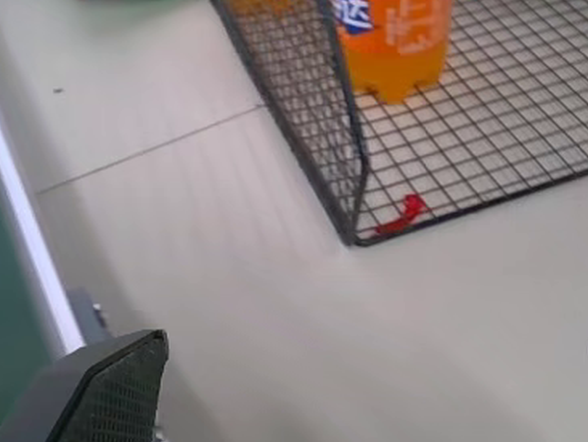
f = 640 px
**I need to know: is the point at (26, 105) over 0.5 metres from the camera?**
no

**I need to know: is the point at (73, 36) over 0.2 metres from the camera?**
yes

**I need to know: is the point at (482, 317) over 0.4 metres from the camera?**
no

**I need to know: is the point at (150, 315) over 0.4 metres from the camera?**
no

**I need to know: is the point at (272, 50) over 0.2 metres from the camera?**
yes

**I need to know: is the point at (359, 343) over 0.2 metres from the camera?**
yes

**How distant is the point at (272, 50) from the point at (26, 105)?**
0.175 metres

